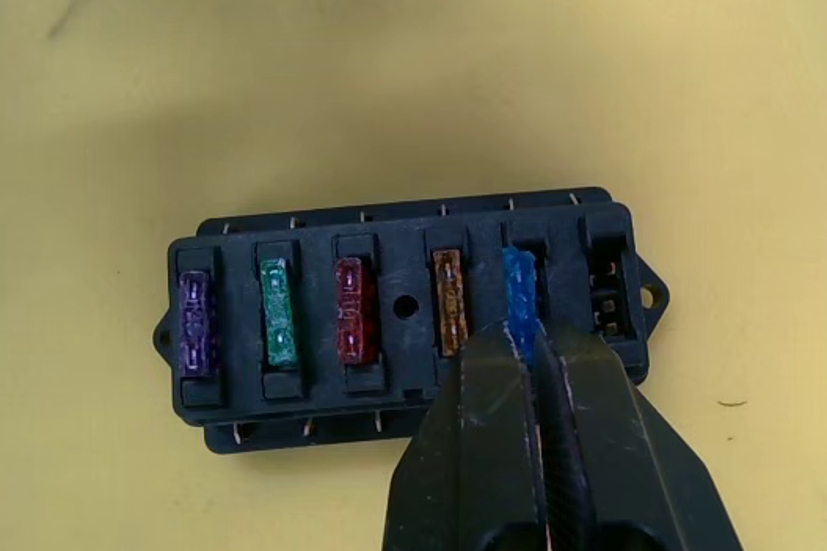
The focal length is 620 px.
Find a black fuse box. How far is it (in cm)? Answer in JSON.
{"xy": [255, 402], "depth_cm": 11.9}
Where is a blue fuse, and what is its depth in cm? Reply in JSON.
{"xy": [520, 262], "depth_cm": 10.7}
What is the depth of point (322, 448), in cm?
13.2
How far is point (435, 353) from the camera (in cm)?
12.0
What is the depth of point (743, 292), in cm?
13.8
